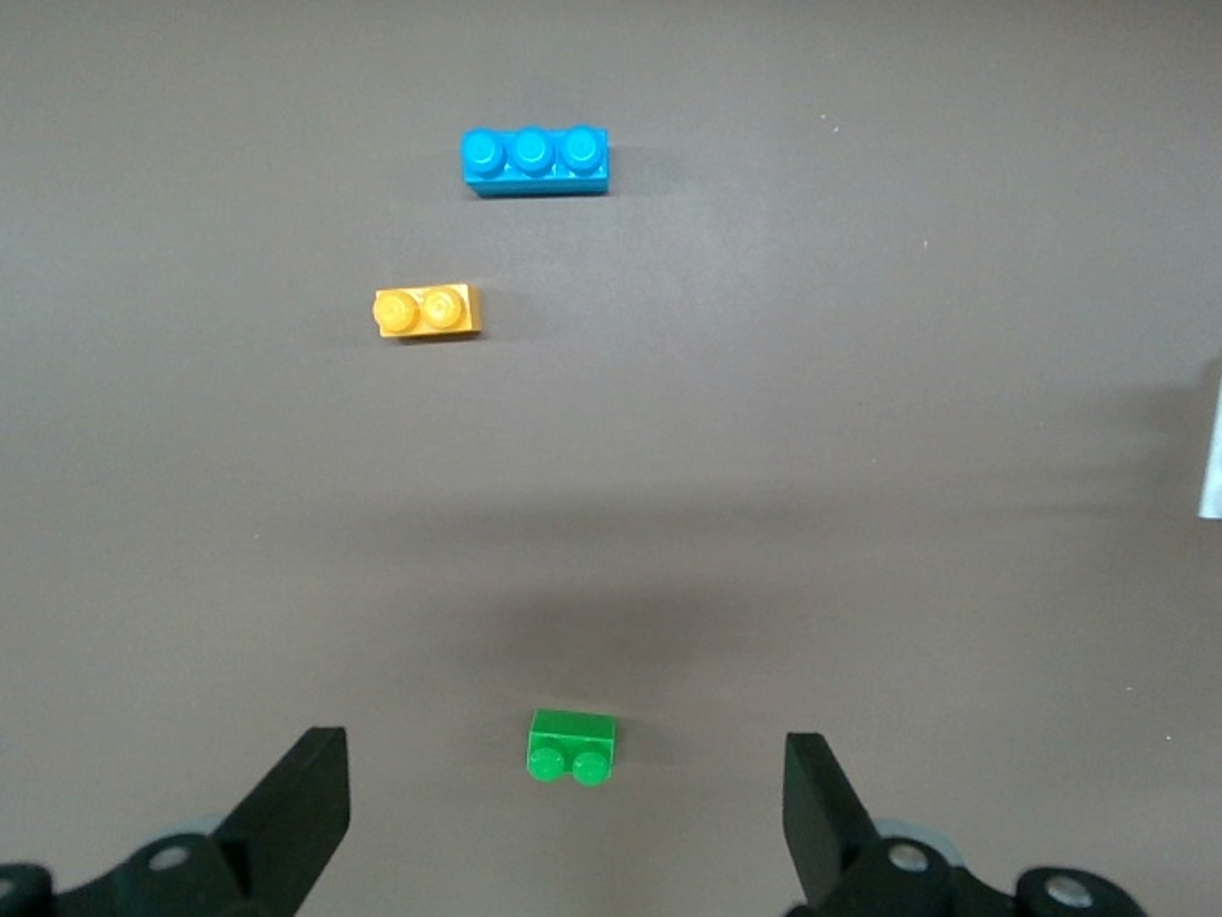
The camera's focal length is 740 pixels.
If the screen darkens row by row starting at the bottom, which of the yellow block at column 409, row 310 or the green brick at column 569, row 744 goes dark first?
Answer:
The green brick.
Pushed sideways the short way to the frame's border, which border does the yellow block at column 409, row 310 hit, left or right?
Answer:
Left.
Sorting the green brick at column 569, row 744 and the yellow block at column 409, row 310 by pixel row counted from the top, largest first, which ends up first in the list: the green brick at column 569, row 744 or the yellow block at column 409, row 310?
Answer:
The green brick.
